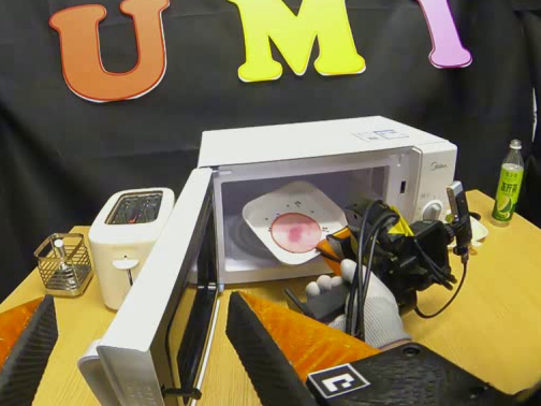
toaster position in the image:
column 130, row 241
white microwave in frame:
yes
